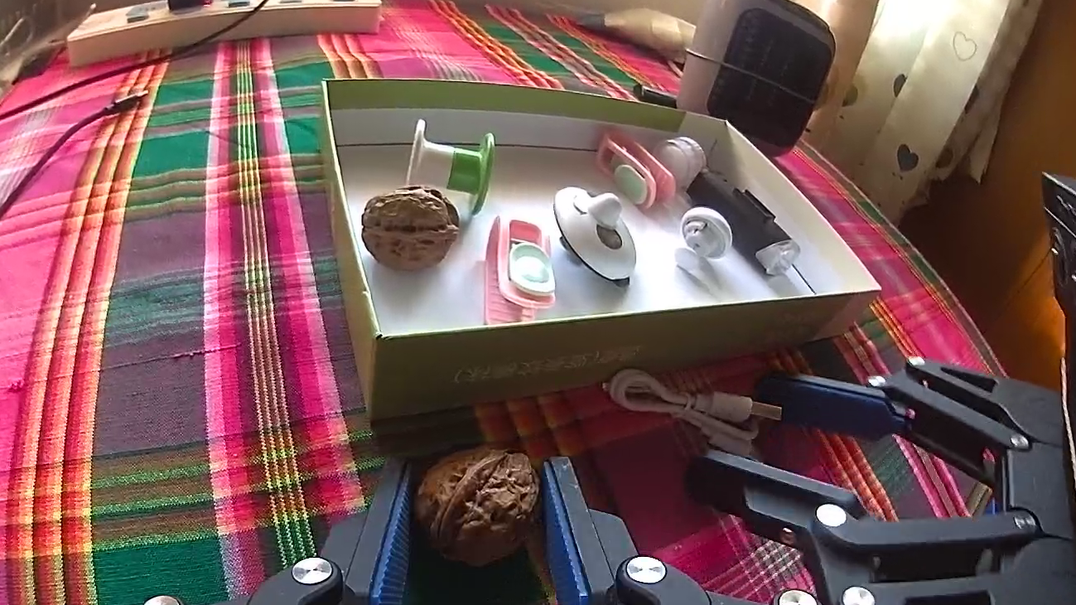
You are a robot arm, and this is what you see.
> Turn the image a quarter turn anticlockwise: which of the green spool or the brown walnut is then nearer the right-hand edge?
the brown walnut
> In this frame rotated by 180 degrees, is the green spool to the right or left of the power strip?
left
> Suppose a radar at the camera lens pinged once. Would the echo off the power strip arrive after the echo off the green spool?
yes
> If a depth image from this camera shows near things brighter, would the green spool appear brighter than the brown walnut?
no
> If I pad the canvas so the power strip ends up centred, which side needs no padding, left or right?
right
